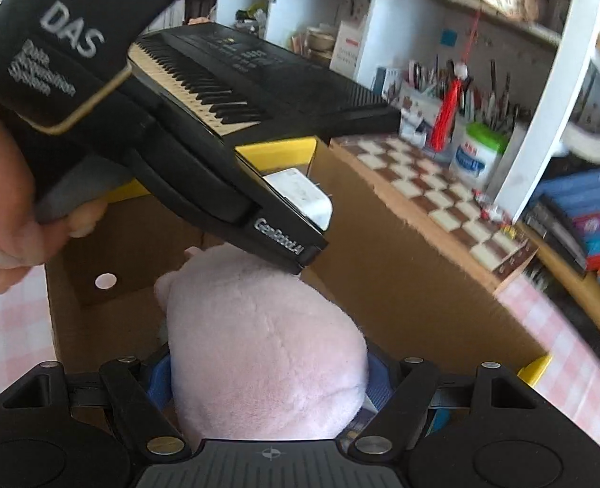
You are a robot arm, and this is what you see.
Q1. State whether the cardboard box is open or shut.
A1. The cardboard box is open at the top.

Q2. Out of pixel 533,52 and the pink plush toy at 268,351, which is closer in? Reply in plain English.
A2. The pink plush toy at 268,351.

Q3. distance between pixel 541,281 and pixel 335,104? Reply in plain English.
A3. Best guess: 43.1 cm.

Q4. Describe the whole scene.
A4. A hand-held black gripper is positioned over a cardboard box with yellow edges, with a soft pink item in front of it. Behind the box are a black electronic keyboard and a brown and white checkered board. White shelves in the background hold pens, containers and other items, and a pink and white checked cloth covers the table.

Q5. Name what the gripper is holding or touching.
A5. A pink plush toy

